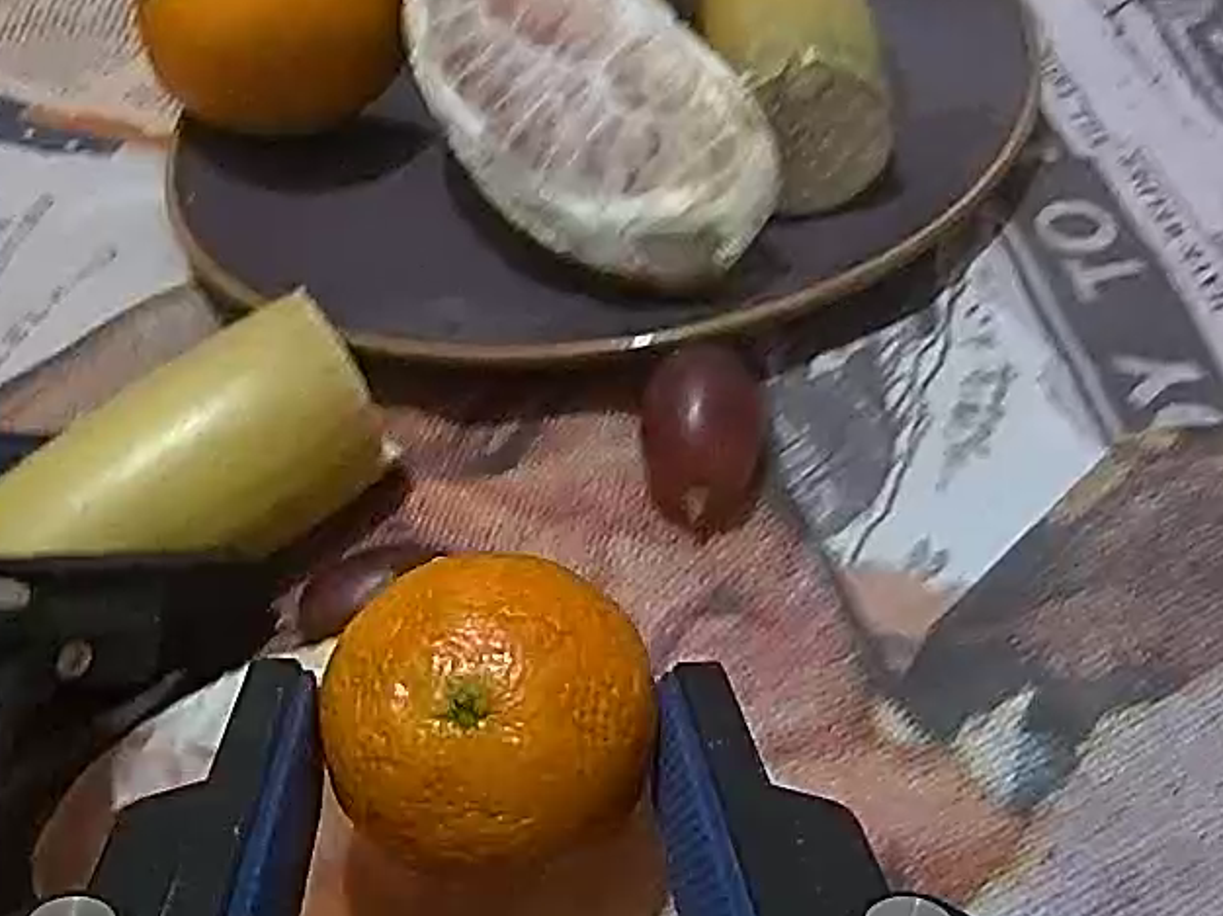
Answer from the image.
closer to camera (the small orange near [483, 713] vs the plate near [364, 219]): The small orange
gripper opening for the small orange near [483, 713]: 3.2 centimeters
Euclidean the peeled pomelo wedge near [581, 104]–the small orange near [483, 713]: 13.5 centimeters
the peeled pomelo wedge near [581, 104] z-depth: 21.2 centimeters
